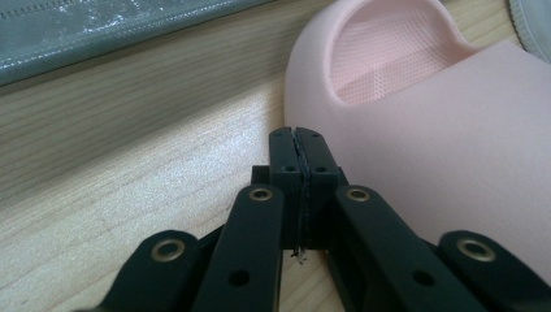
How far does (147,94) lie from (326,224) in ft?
0.301

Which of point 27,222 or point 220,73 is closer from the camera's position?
point 27,222

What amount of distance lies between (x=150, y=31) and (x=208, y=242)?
0.346ft

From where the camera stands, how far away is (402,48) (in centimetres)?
16.5

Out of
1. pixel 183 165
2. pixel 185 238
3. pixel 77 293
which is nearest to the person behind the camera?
pixel 185 238

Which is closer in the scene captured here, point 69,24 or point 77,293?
point 77,293

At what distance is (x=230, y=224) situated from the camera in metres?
0.065

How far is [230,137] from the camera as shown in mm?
125

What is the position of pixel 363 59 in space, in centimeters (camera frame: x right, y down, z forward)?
(5.0, -5.5, 16.0)

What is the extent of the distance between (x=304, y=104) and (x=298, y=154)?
35 millimetres

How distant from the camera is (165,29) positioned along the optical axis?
0.130 metres

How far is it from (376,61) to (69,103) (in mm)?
153

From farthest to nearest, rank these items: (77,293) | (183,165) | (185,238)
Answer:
(183,165) → (77,293) → (185,238)

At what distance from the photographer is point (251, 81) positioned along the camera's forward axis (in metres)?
0.137

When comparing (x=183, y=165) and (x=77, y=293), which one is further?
(x=183, y=165)

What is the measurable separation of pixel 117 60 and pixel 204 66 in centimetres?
3.7

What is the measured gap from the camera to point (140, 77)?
0.400 ft

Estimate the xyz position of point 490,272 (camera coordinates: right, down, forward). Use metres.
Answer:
(0.042, 0.022, 0.054)

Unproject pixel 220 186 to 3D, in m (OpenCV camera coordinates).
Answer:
(-0.023, 0.012, 0.116)

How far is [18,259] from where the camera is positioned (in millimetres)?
90

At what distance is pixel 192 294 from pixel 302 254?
0.041m

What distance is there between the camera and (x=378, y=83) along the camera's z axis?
0.161m

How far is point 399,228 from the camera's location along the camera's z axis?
63 mm
